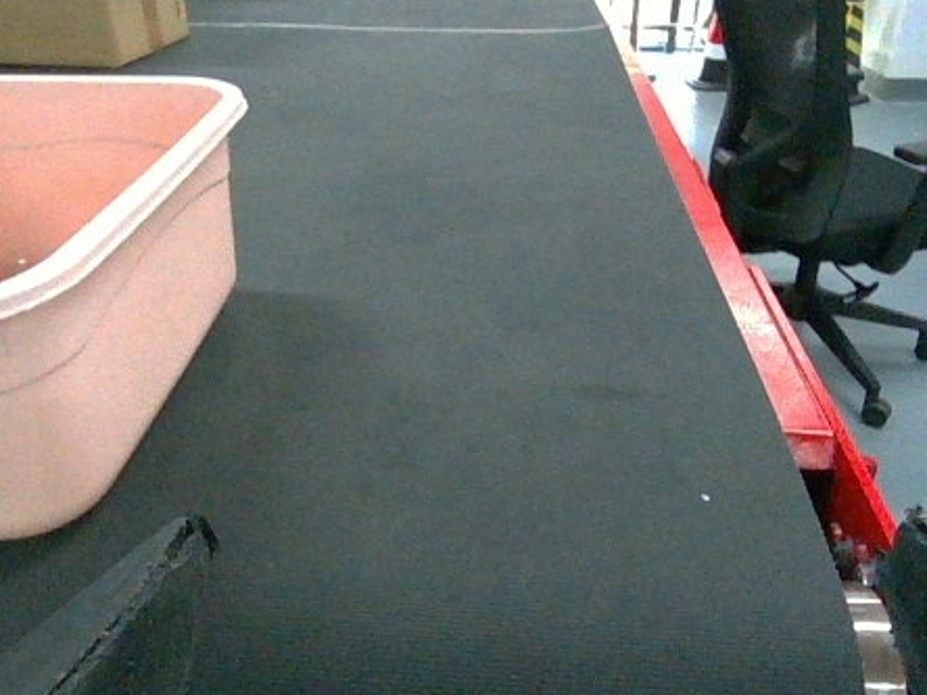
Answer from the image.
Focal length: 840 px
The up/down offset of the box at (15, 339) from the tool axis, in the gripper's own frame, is 9 cm down.
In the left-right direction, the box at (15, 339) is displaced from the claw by 19 cm left.
